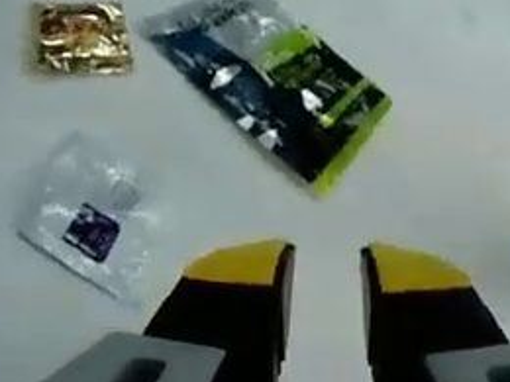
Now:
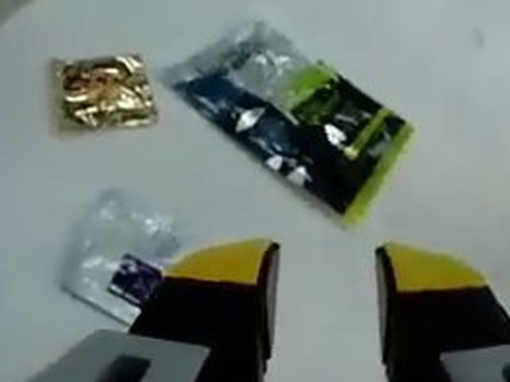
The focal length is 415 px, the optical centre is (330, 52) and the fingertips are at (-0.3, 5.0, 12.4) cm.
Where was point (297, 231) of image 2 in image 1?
[265, 199]
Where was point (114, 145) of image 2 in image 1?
[87, 92]
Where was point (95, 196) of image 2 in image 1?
[59, 141]
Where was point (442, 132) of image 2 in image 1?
[422, 108]
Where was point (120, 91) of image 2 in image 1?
[97, 38]
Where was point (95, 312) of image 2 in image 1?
[50, 262]
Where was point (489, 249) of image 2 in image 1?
[460, 234]
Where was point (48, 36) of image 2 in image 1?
out of view
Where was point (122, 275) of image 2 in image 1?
[79, 224]
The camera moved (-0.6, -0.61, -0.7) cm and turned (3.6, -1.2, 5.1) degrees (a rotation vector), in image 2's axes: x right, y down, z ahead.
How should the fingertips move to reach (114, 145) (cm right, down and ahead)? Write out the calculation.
Same point in image 1: (87, 92)
Lens distortion: too large to triangulate
Estimated depth ≈ 20.9 cm
Right of the camera ≈ -12.3 cm
Down from the camera ≈ 5.3 cm
From the fingertips = (right, down, depth) − fingertips = (-12.3, 5.3, 20.9) − (-0.3, 5.0, 12.4) = (-12.0, 0.3, 8.5) cm
Between the fingers? no
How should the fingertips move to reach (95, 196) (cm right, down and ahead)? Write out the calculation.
Same point in image 1: (59, 141)
Lens distortion: too large to triangulate
Estimated depth ≈ 18.0 cm
Right of the camera ≈ -12.2 cm
Down from the camera ≈ 7.4 cm
From the fingertips = (right, down, depth) − fingertips = (-12.2, 7.4, 18.0) − (-0.3, 5.0, 12.4) = (-11.9, 2.4, 5.6) cm
Between the fingers? no
